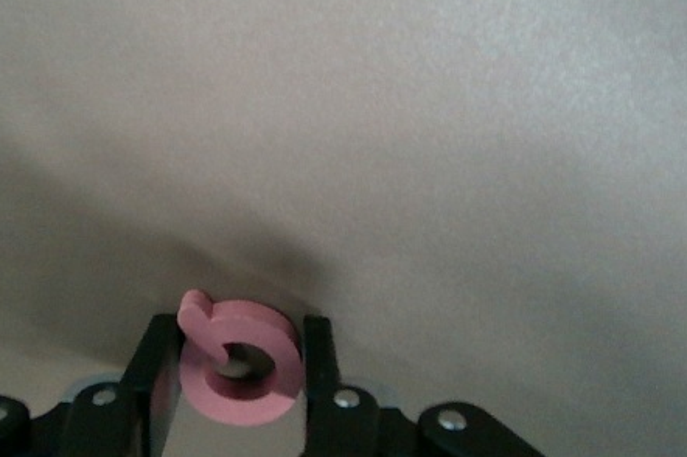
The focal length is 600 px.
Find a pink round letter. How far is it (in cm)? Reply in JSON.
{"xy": [251, 394], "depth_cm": 14.7}
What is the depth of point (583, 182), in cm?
14.7
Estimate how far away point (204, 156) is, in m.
0.14
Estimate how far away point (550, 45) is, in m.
0.14
